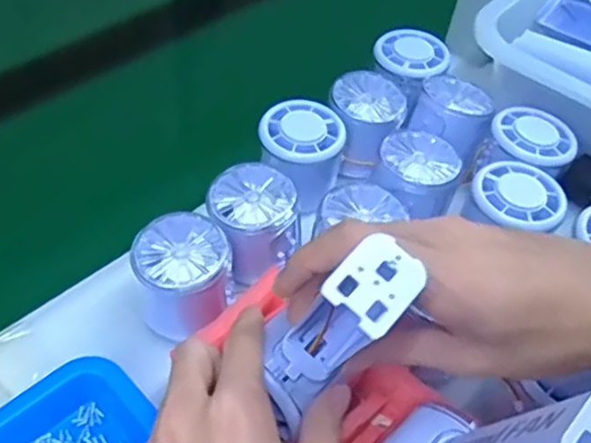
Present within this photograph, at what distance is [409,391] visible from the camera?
1.100ft

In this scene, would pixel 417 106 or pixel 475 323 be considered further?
pixel 417 106

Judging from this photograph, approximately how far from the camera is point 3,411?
34.4cm

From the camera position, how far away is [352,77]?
47.9cm

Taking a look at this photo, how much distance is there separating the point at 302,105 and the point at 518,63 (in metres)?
0.157

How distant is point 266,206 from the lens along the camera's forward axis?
39.6 centimetres

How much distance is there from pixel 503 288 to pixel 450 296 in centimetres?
2.3

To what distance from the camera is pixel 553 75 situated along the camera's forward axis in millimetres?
457

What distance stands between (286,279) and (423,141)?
206 mm

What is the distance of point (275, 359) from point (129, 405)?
0.287ft

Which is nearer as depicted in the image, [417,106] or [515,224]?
[515,224]

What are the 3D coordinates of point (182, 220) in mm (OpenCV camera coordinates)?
(-66, -1, 382)

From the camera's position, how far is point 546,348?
0.902 feet

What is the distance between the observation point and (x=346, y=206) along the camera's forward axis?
0.402 m

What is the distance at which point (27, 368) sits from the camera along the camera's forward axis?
1.205ft

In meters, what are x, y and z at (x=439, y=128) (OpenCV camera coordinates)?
(0.099, -0.065, 0.461)

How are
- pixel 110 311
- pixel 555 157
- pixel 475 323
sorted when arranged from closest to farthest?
pixel 475 323, pixel 110 311, pixel 555 157

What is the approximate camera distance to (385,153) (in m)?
0.431

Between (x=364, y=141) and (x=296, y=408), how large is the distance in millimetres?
218

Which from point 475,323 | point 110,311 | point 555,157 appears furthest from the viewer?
point 555,157

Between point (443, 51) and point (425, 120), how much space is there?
0.076m

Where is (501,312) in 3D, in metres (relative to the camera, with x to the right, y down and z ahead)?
(0.082, 0.036, 0.268)

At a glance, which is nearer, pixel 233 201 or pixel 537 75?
pixel 233 201
